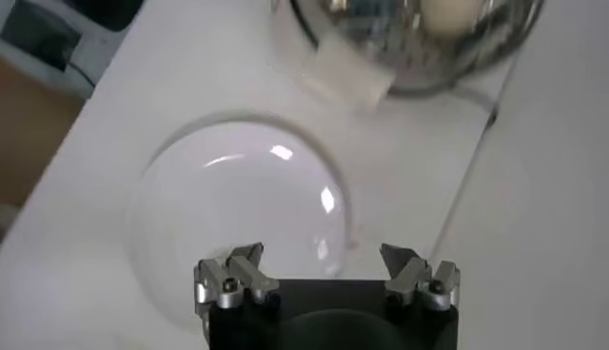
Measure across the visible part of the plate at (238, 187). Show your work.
True size ≈ 32.2 cm
Opposite edges: (129, 257), (333, 176)
Apparent size = sqrt((333 - 129)^2 + (257 - 176)^2) = 219 px
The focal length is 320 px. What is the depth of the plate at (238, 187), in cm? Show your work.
Distance = focal length * true size / apparent size = 320 * 32.2 / 219 = 47.1 cm
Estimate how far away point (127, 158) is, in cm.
44.1
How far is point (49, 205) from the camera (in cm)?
41.8
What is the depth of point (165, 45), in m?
0.451
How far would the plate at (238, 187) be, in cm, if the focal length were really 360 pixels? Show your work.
Distance = focal length * true size / apparent size = 360 * 32.2 / 219 = 52.9 cm
